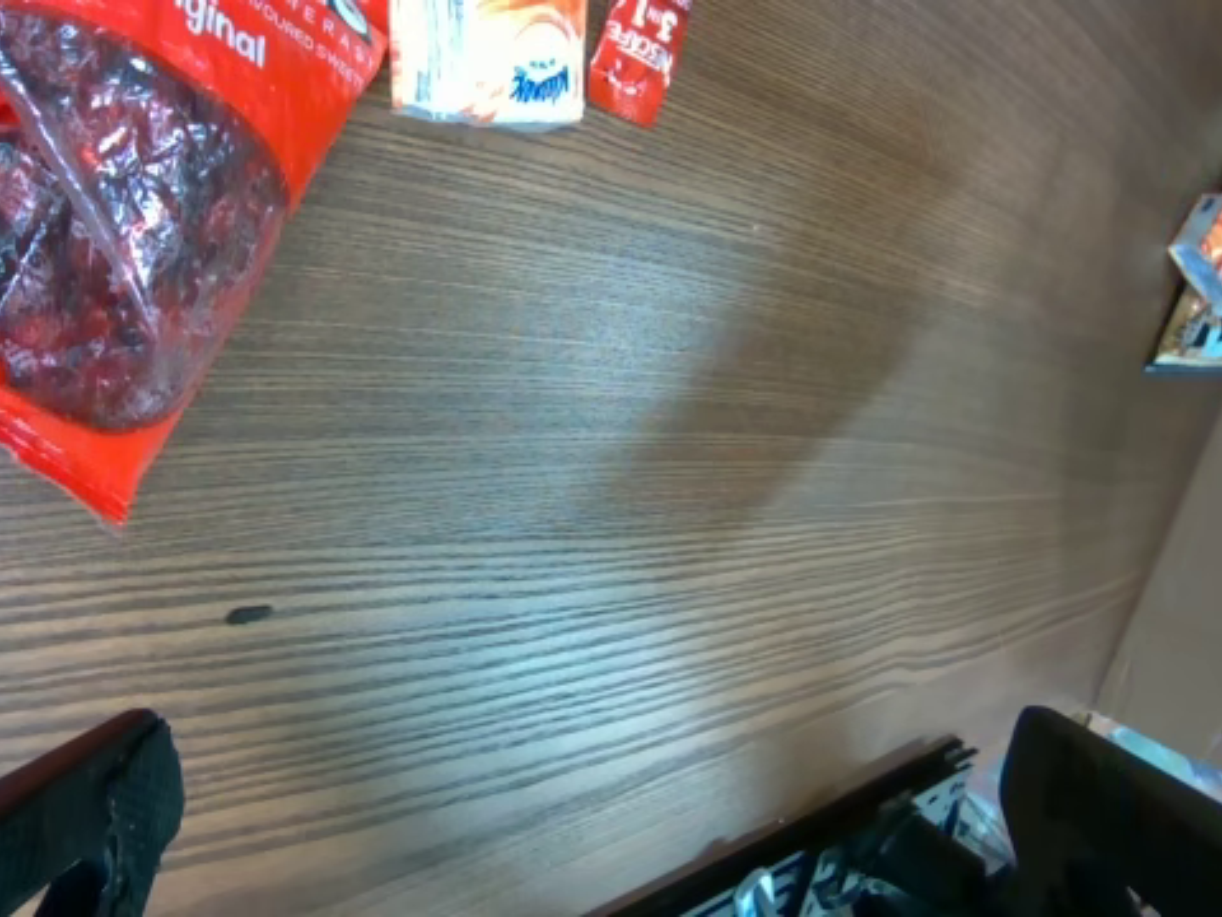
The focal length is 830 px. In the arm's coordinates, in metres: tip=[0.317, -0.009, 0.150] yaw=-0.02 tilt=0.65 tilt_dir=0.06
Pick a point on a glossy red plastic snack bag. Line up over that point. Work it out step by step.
Glossy red plastic snack bag: at (57, 230)
Spot straight below the gripper: (208, 385)
Offset right in the image ~ -0.029 m
Offset up in the image ~ 0.047 m
Image right, in the arm's axes = (cos(yaw), sin(yaw)) = (cos(-0.02), sin(-0.02)) = (1.000, -0.020)
Image up, in the arm's axes = (-sin(yaw), cos(yaw)) = (0.020, 1.000)
Move = offset right * image right + offset up * image up = -0.029 * (1.000, -0.020) + 0.047 * (0.020, 1.000) = (-0.028, 0.048) m
Target = tip + move = (0.317, -0.009) + (-0.028, 0.048) = (0.289, 0.039) m
Distance to move = sqrt((-0.028)**2 + 0.048**2) = 0.056 m
Lined up before moving (within 0.02 m)? 0.056 >= 0.02, so no
